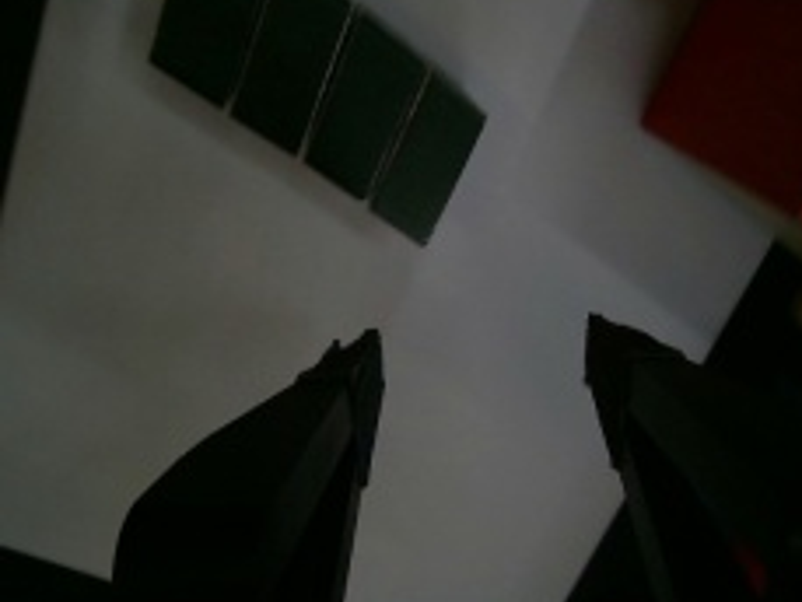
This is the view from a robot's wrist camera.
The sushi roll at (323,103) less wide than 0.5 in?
No
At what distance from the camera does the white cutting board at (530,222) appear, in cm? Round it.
23 cm or so.
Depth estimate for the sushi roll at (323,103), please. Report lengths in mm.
183 mm, roughly.
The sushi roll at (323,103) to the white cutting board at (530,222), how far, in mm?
It's about 92 mm.
